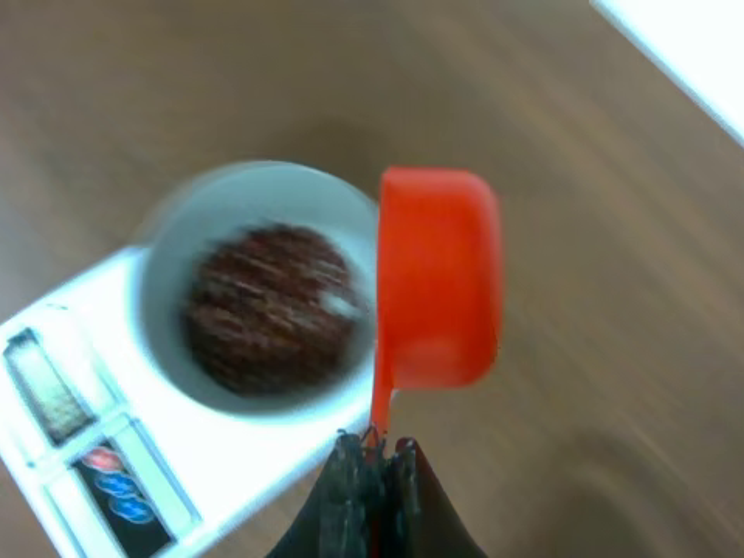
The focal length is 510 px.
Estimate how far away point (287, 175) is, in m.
0.25
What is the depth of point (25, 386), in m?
0.26
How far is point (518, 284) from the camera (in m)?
0.34
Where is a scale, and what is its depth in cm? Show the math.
Position in the image: (144, 470)
Edge pixels: (90, 270), (247, 516)
Span in pixels = sqrt((247 - 90)**2 + (516 - 270)**2) = 292 px
True span ~ 15.7 cm
Depth = focal length * true span / span in pixels = 510 * 15.7 / 292 = 27.4 cm
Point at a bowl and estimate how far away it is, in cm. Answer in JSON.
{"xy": [247, 196], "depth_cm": 25.3}
